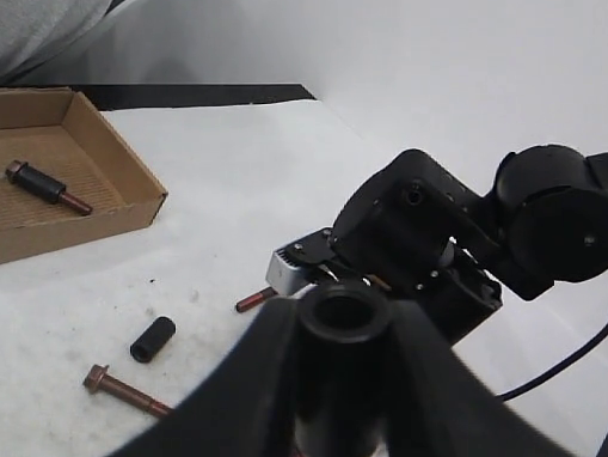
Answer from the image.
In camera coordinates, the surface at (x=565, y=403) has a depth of 631 mm.
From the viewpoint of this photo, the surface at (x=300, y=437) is 118 mm away.
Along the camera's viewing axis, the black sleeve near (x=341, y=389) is 106 mm out.
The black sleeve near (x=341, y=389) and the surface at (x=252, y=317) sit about 419 mm from each other.
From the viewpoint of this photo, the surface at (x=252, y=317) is 519 mm away.
